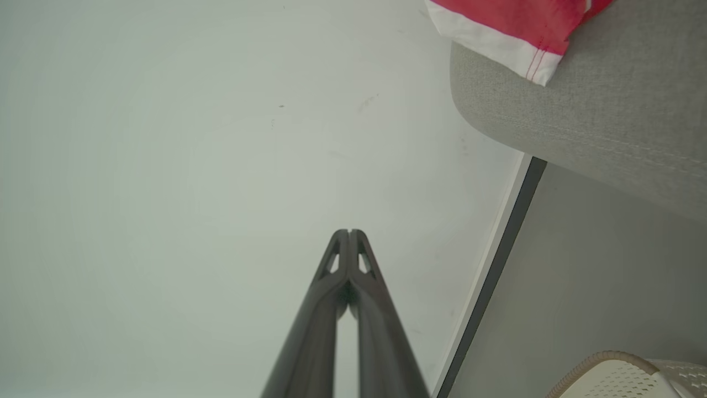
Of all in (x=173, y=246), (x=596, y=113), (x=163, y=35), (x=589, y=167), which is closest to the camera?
(x=596, y=113)

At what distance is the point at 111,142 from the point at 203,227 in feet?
0.81

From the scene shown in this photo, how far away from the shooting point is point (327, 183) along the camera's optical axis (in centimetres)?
60.1

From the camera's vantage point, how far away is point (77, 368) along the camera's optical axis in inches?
32.03

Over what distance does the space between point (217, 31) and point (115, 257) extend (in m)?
0.58

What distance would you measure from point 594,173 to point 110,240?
88.5 centimetres

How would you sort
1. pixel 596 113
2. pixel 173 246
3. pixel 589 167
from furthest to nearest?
pixel 173 246, pixel 589 167, pixel 596 113

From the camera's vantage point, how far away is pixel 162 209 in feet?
1.99

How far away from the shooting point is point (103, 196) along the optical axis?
1.910 feet

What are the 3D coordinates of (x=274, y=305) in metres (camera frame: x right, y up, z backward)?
(-0.213, -0.237, -0.752)

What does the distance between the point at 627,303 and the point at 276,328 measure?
0.80 m

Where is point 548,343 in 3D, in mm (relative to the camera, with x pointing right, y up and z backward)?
(440, -272, -574)

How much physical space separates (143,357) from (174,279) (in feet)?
1.14

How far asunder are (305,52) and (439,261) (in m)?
0.57

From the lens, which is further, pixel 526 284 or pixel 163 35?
pixel 526 284

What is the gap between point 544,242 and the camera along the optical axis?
0.61m

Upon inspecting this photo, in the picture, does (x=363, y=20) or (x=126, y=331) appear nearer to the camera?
(x=363, y=20)

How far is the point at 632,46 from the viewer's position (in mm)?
132

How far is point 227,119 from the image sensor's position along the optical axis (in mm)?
531

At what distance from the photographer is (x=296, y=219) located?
0.64m

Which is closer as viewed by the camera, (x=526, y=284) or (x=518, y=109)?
(x=518, y=109)

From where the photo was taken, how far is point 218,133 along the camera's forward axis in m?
0.54

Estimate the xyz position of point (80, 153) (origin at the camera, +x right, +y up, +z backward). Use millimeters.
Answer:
(-562, 140, -538)
